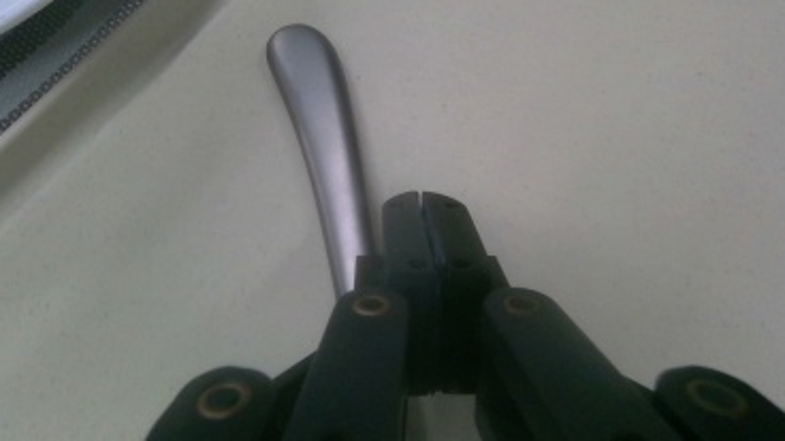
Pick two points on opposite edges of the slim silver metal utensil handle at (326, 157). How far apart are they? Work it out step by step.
True size: about 1.4 cm
Opposite edges: (306, 163), (358, 148)
Apparent size = sqrt((358 - 306)^2 + (163 - 148)^2) = 54 px
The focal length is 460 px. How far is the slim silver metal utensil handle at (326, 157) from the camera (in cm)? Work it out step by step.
Depth = focal length * true size / apparent size = 460 * 1.4 / 54 = 11.9 cm
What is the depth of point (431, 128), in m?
0.126
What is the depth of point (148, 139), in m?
0.126
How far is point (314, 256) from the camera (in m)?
0.117
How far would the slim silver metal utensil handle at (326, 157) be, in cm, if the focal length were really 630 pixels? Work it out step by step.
Depth = focal length * true size / apparent size = 630 * 1.4 / 54 = 16.3 cm
